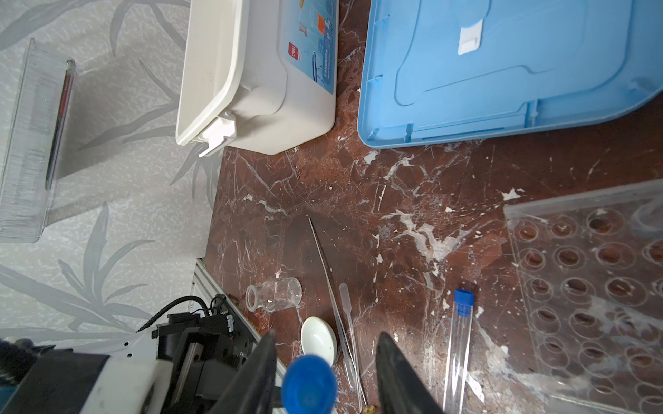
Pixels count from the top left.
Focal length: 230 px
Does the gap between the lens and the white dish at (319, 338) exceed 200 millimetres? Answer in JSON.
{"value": true}
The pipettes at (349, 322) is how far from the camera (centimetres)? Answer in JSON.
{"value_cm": 30.3}
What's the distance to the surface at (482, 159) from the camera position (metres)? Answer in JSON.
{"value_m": 0.219}
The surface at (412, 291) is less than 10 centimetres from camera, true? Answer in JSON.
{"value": false}
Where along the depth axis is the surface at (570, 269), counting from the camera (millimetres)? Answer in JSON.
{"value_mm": 169}
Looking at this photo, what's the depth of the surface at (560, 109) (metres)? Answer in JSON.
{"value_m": 0.181}
